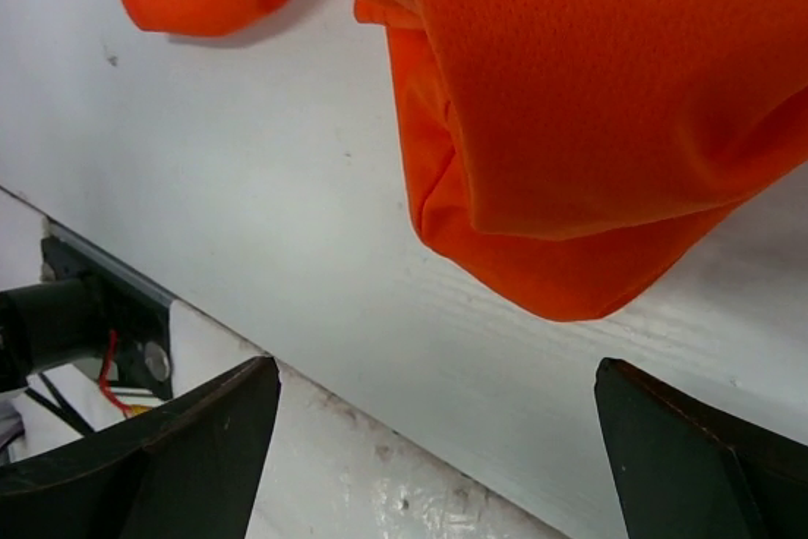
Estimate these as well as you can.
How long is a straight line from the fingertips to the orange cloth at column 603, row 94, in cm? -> 8.3 cm
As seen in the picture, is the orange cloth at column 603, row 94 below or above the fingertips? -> above
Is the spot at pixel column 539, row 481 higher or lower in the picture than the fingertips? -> lower
